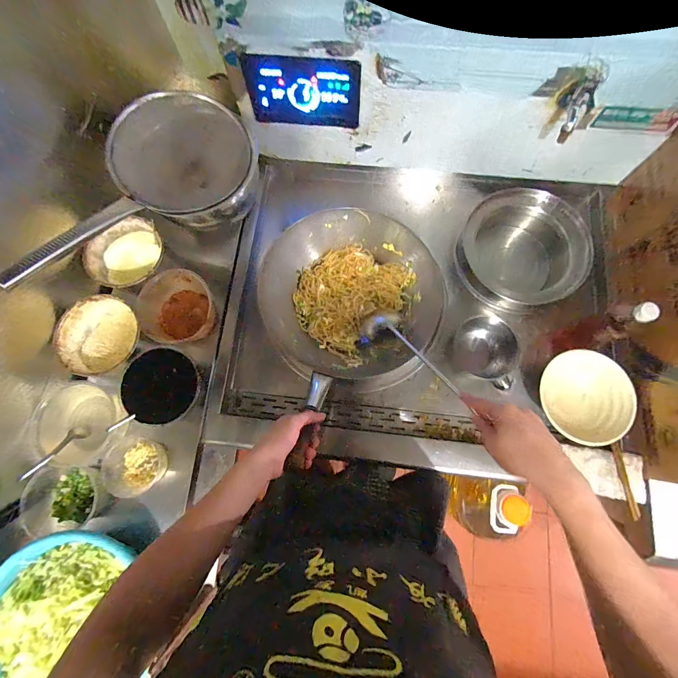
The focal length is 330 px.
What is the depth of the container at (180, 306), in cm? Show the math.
Edges: (135, 307), (215, 307)
Real span ≈ 19.1 cm
Span in the image = 215 − 135 = 80 px
Distance from the camera = focal length × real span ÷ span in the image = 330 × 19.1 ÷ 80 = 78.8 cm
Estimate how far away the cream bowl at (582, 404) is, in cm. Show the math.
Edges: (539, 398), (637, 398)
Real span ≈ 22.6 cm
Span in the image = 637 − 539 = 98 px
Distance from the camera = focal length × real span ÷ span in the image = 330 × 22.6 ÷ 98 = 76.1 cm
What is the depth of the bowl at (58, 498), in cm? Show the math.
Edges: (19, 503), (97, 503)
Real span ≈ 16.2 cm
Span in the image = 97 − 19 = 78 px
Distance from the camera = focal length × real span ÷ span in the image = 330 × 16.2 ÷ 78 = 68.5 cm
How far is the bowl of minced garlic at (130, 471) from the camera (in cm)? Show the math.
Edges: (100, 467), (168, 467)
Real span ≈ 14.8 cm
Span in the image = 168 − 100 = 68 px
Distance from the camera = focal length × real span ÷ span in the image = 330 × 14.8 ÷ 68 = 71.8 cm
